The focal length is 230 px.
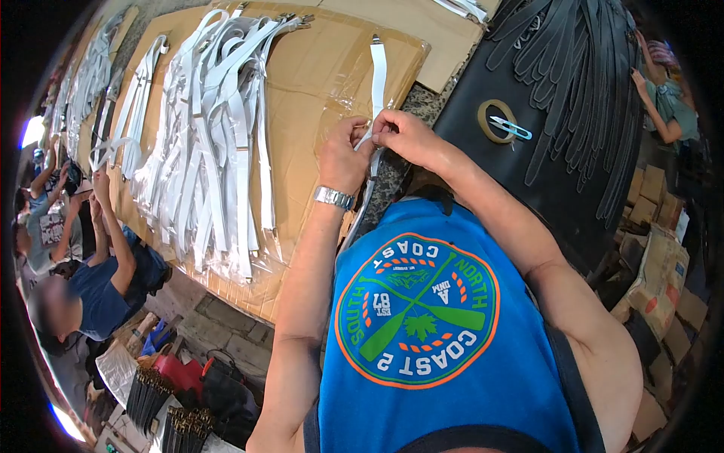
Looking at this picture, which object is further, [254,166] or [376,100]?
[254,166]

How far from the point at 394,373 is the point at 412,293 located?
9.7 cm

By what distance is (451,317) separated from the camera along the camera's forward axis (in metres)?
0.21

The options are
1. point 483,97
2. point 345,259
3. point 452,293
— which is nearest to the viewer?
point 452,293

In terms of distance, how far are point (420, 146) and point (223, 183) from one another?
41.1 cm

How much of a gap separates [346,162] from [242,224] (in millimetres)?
301

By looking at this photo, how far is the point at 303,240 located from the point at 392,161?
0.24m

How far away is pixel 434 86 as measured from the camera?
364 millimetres

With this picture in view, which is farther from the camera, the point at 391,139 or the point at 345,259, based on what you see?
the point at 345,259

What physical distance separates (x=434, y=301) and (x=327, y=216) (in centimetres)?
18.1

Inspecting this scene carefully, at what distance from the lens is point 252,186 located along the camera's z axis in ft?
1.46

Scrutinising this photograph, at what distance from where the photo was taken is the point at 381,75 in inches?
13.42

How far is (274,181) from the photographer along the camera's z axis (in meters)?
0.44

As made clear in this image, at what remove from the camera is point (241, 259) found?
497mm

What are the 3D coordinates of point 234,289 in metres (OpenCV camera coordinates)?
(-0.365, 0.143, 0.555)

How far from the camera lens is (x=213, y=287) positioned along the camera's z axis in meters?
0.57

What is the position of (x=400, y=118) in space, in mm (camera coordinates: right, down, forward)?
(50, -174, 306)

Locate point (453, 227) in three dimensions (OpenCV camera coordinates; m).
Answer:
(0.124, -0.014, 0.314)

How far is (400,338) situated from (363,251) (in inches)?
5.80

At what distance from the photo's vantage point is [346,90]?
0.37m

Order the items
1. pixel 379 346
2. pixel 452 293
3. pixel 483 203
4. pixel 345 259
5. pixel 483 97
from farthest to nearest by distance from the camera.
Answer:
pixel 483 97, pixel 345 259, pixel 483 203, pixel 452 293, pixel 379 346

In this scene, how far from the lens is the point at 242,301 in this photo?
0.57 meters

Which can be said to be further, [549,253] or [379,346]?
[549,253]
